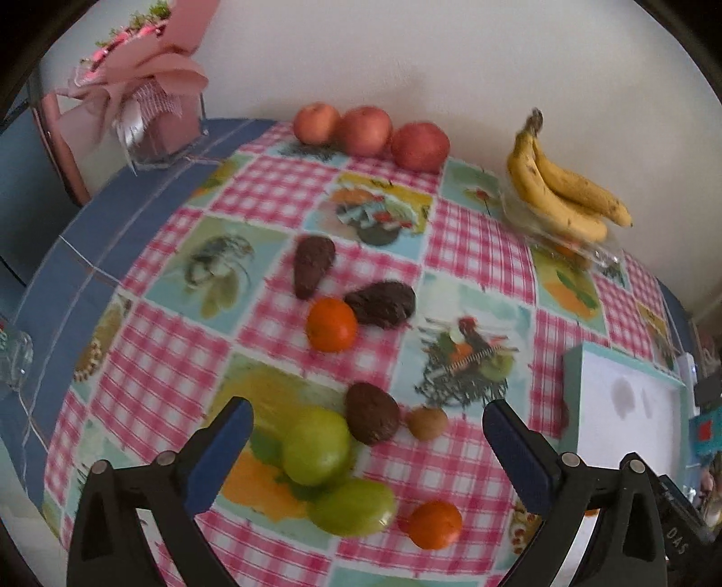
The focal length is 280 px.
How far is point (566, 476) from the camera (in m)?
0.05
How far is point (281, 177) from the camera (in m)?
0.29
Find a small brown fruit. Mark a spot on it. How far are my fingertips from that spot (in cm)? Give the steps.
Where the fingertips would meet: at (365, 389), depth ≈ 13.1 cm
Small brown fruit: at (428, 422), depth ≈ 16.6 cm
Ahead = object depth − fingertip depth = 16.6 − 13.1 = 3.5 cm
Right of the fingertips ≈ 4.0 cm
Down from the fingertips ≈ 3.3 cm
Total distance = √(ahead² + right² + down²) = √(3.5² + 4.0² + 3.3²) = 6.3 cm
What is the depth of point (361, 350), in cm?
20.7
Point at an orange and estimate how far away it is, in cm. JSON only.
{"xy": [434, 525], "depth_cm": 12.8}
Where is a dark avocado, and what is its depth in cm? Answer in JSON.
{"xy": [372, 419], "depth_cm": 16.0}
